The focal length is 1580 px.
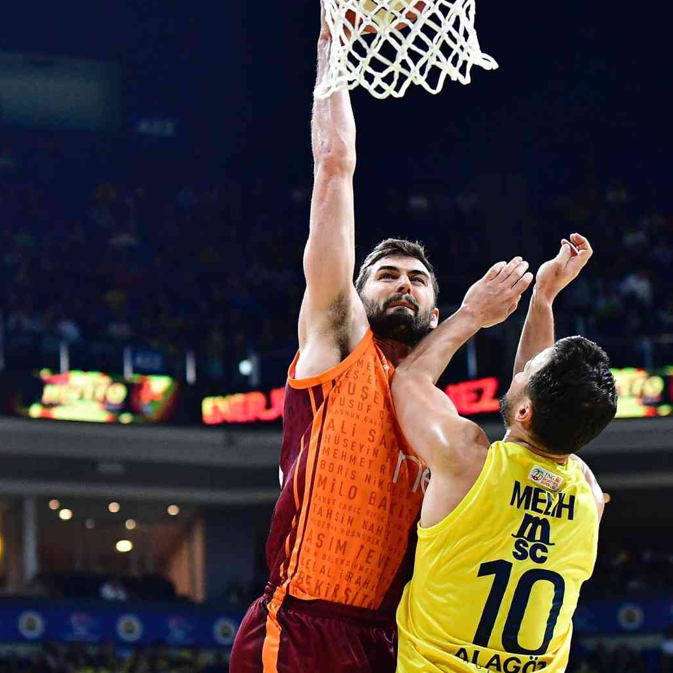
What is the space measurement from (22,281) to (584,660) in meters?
11.0

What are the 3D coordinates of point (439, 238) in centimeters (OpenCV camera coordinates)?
(185, -175, 2847)

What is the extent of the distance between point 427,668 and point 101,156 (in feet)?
90.2

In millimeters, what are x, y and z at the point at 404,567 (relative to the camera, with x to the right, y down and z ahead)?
(213, 722, 4920)

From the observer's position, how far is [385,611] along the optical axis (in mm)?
4862

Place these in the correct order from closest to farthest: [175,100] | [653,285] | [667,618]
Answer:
[667,618], [653,285], [175,100]

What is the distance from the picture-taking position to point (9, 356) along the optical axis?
23605 mm

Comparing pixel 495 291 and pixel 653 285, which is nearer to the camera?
pixel 495 291

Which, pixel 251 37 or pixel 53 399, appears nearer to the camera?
pixel 53 399

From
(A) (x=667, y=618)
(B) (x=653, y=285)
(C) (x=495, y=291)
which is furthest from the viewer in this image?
(B) (x=653, y=285)

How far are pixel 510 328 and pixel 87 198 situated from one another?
9.14 meters

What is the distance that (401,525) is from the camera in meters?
4.89

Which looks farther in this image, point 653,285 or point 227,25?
point 227,25

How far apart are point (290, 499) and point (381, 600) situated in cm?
43

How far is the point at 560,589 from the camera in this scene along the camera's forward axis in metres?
4.59

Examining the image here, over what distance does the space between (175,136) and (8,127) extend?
331cm

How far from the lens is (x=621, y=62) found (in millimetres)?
30945

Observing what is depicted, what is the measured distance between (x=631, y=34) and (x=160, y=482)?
507 inches

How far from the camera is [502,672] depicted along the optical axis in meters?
4.50

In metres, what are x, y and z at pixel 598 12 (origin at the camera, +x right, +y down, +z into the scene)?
(5.11, -6.32, 31.10)

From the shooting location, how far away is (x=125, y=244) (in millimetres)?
28266

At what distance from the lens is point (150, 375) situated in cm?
2406

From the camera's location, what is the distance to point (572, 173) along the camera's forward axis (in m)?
30.5
